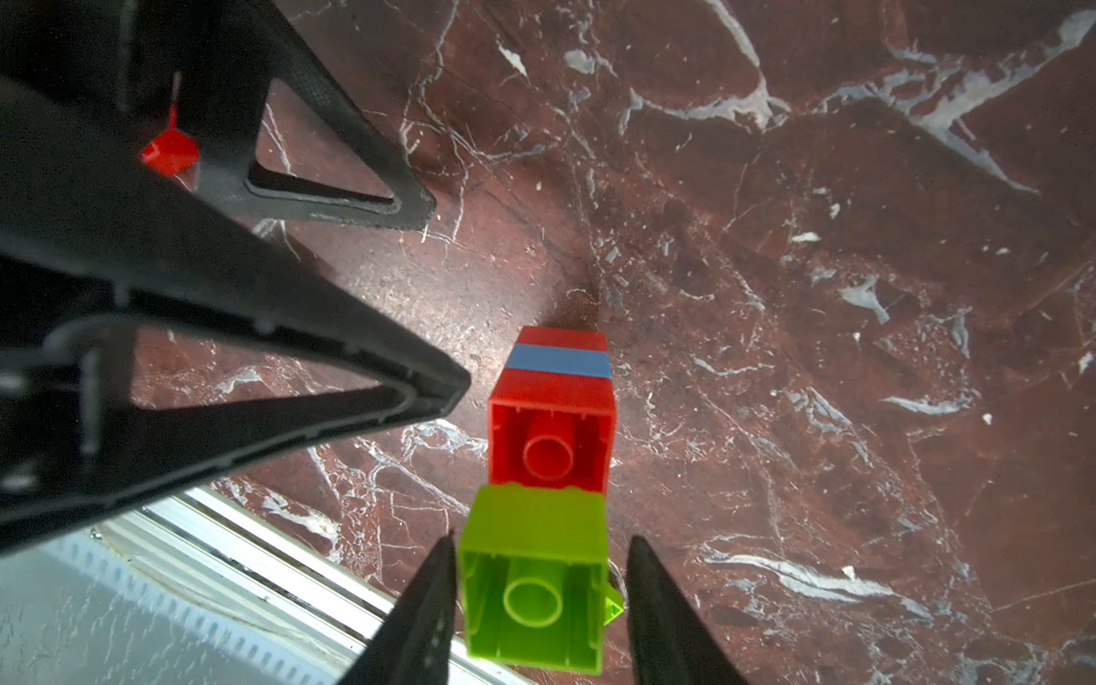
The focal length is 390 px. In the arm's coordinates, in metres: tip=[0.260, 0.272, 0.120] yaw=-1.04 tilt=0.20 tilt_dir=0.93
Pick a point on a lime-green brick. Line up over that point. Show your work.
Lime-green brick: pixel (532, 570)
Where the gripper would land: (541, 556)
Gap right in the picture ≈ -0.001 m
Gap up in the picture ≈ 0.005 m, after correcting for the viewing angle (in raw pixels, the point is below the landing spot)
Picture right, in the arm's axes = (cos(yaw), sin(yaw)) = (cos(-1.04), sin(-1.04)) = (0.506, -0.862)
Picture up, in the arm's axes = (-sin(yaw), cos(yaw)) = (0.862, 0.506)
Move = gap right · picture right + gap up · picture up = -0.001 · (0.506, -0.862) + 0.005 · (0.862, 0.506) = (0.004, 0.003) m
Target = tip + move = (0.260, 0.272) + (0.004, 0.003) = (0.264, 0.275) m
Distance to move = √(0.004² + 0.003²) = 0.005 m
Lined up already (within 0.02 m)? 0.005 < 0.02, so yes
